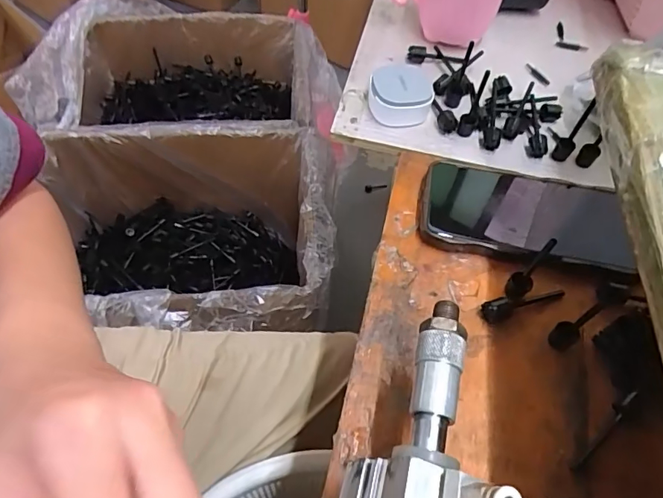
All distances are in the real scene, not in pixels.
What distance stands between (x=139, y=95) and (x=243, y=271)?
44.7 cm

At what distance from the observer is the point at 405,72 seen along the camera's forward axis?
419 millimetres

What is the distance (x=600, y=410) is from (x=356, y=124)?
0.927ft

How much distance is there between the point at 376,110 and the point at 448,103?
7.0 cm

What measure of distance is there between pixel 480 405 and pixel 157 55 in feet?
3.214

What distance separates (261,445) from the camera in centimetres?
42.9

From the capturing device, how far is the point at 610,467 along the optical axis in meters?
0.271

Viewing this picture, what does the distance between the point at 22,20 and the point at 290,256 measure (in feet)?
2.317

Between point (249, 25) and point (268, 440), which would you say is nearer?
point (268, 440)

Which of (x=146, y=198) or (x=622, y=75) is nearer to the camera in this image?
(x=622, y=75)

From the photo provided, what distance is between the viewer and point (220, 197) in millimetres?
882

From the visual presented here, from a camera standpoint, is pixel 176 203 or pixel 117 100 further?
pixel 117 100

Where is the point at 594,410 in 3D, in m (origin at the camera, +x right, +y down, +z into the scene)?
(0.161, 0.099, 0.290)

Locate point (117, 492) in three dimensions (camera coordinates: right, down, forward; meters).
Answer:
(-0.061, 0.070, 0.136)

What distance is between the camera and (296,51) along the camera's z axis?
3.243ft

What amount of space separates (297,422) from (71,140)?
0.595m

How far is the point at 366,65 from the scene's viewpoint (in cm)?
46.0

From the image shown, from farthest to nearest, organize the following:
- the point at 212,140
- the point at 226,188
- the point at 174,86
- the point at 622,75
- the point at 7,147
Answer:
the point at 174,86, the point at 226,188, the point at 212,140, the point at 7,147, the point at 622,75

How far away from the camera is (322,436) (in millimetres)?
442

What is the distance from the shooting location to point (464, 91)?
43.5 cm

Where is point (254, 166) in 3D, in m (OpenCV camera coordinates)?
(-0.131, -0.140, 0.805)

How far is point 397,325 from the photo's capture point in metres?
0.317

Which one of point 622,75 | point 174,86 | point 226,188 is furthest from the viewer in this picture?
point 174,86
